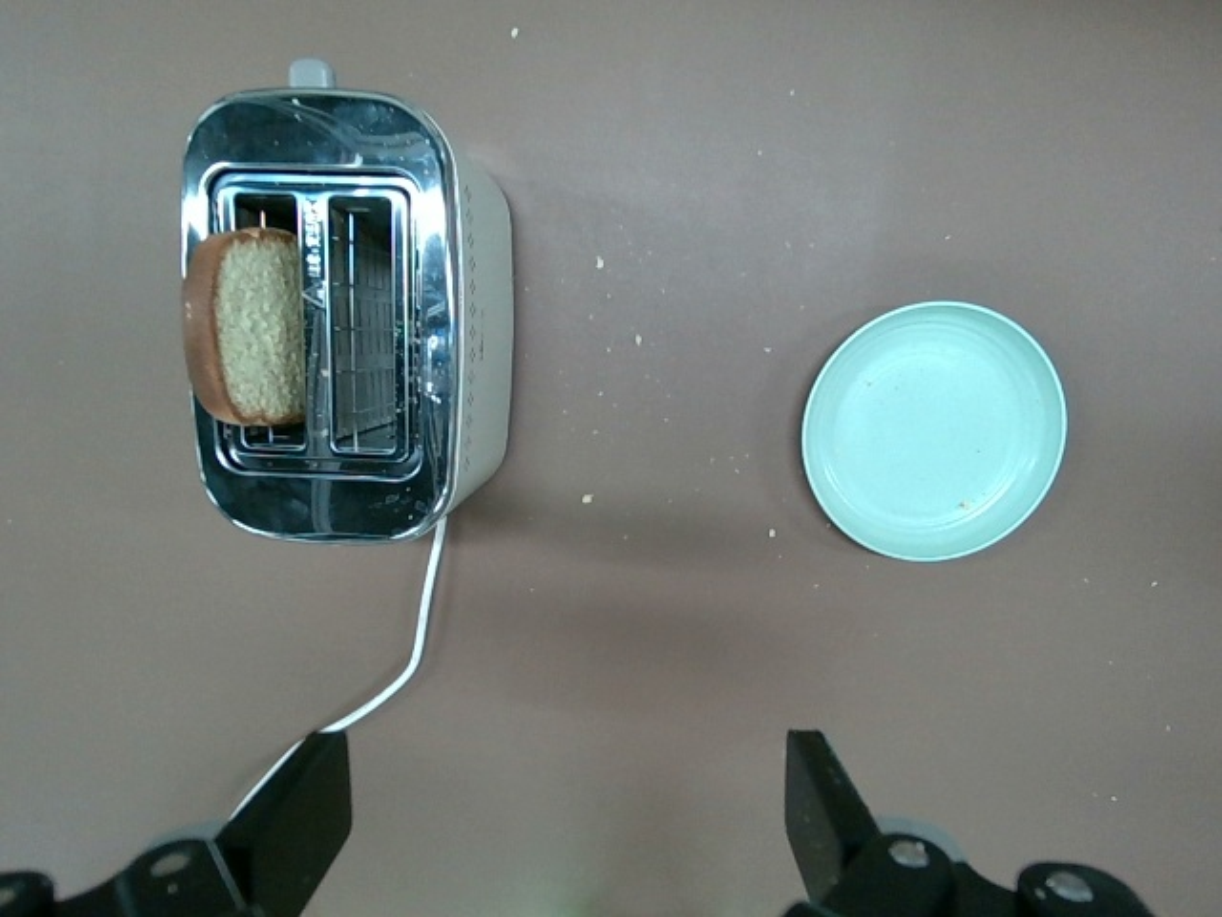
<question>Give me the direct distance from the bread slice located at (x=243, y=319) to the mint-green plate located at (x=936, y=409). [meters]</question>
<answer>Around 0.478 m.</answer>
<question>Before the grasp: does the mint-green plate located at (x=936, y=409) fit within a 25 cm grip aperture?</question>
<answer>yes</answer>
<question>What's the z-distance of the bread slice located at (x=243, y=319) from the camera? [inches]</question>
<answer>That's 14.9 in.</answer>
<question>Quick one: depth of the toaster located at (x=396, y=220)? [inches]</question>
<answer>About 15.3 in.</answer>
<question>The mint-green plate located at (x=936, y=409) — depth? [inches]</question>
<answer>22.4 in.</answer>
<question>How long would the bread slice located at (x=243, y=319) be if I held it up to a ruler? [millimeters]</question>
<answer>I'd say 99 mm.</answer>
